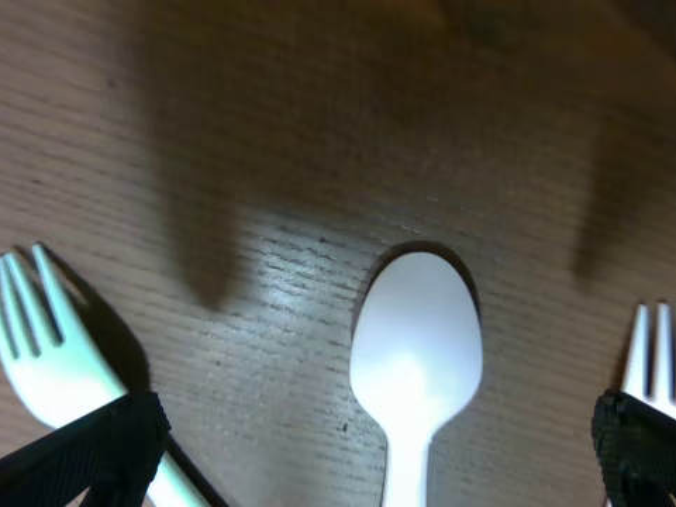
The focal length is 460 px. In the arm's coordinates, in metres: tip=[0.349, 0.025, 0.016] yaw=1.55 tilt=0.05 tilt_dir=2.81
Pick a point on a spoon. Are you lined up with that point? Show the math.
Spoon: at (416, 372)
Going straight down, the gripper lands at: (368, 353)
Error right in the picture ≈ 0.012 m
Error up in the picture ≈ -0.004 m
Picture right, in the arm's axes = (cos(yaw), sin(yaw)) = (cos(1.55), sin(1.55)) = (0.021, 1.000)
Picture up, in the arm's axes = (-sin(yaw), cos(yaw)) = (-1.000, 0.021)
Move = error right * picture right + error up * picture up = 0.012 * (0.021, 1.000) + (-0.004) * (-1.000, 0.021) = (0.004, 0.012) m
Target = tip + move = (0.349, 0.025) + (0.004, 0.012) = (0.353, 0.037) m
Distance to move = sqrt(0.004^2 + 0.012^2) = 0.013 m
Lined up (within 0.02 m)? 0.013 < 0.02, so yes
